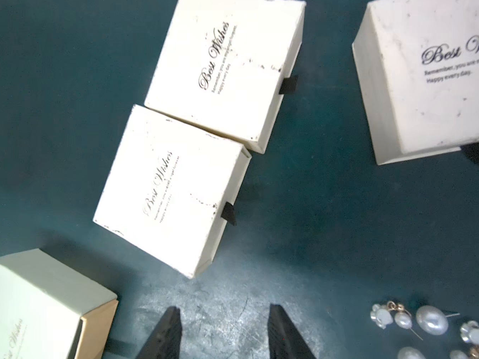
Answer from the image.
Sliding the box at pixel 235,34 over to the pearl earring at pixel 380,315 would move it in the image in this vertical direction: down.
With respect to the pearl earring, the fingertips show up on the left side of the frame.
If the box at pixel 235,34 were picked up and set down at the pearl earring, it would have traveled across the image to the right.
